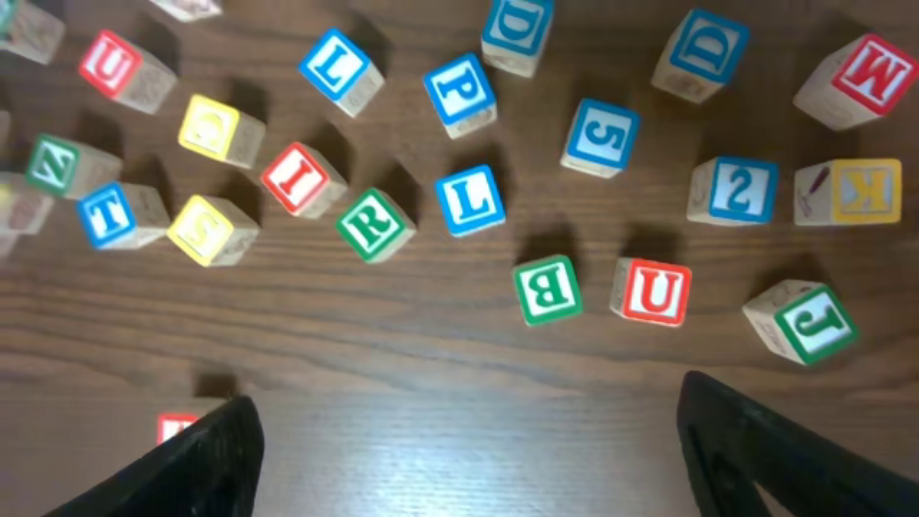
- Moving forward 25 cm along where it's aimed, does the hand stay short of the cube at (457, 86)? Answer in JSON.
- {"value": false}
